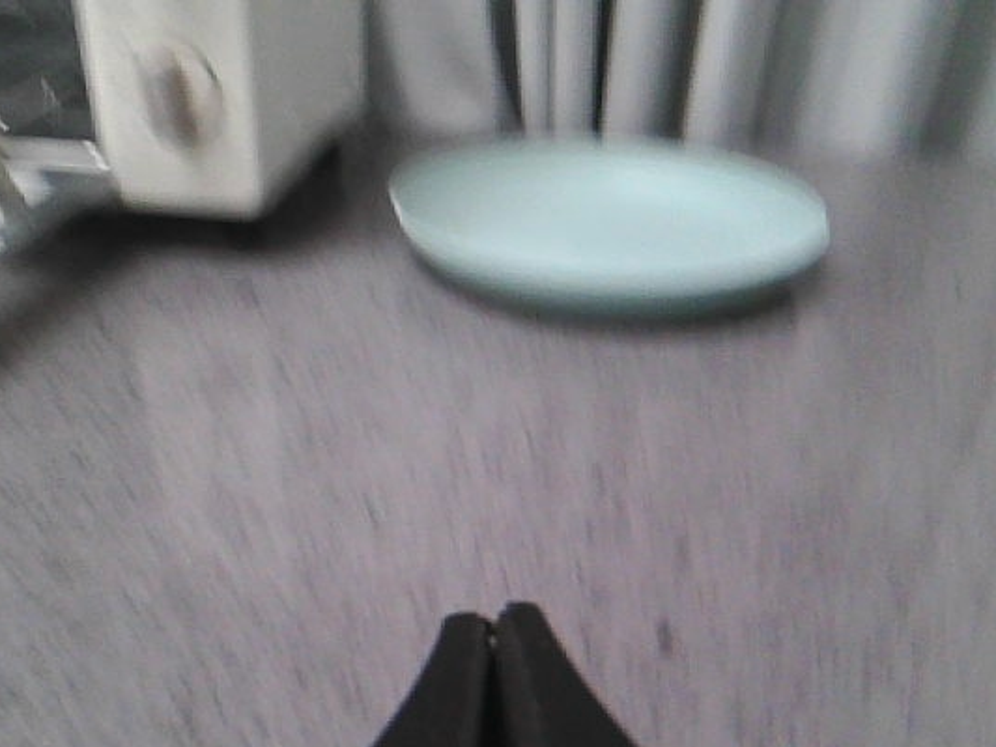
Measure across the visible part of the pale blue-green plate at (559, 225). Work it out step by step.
Actual size ≈ 19.5 cm
Opposite edges: (402, 225), (826, 225)
Size in the image = 826 - 402 = 424 px
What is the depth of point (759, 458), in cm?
29.4
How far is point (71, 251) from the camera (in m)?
0.414
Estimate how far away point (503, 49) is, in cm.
64.3
